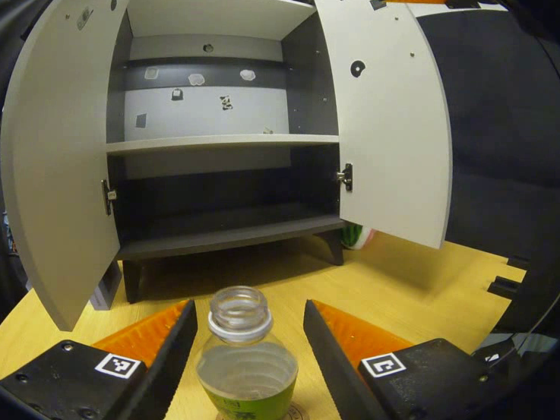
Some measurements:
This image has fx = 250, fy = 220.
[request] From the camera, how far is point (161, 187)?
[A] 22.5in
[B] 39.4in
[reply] [A]
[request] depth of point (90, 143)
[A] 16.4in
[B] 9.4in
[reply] [B]
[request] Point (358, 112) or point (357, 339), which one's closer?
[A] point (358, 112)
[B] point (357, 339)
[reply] [B]
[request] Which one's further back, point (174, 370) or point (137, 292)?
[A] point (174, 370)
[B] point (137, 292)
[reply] [B]
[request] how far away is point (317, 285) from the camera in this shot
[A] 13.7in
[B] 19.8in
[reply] [B]
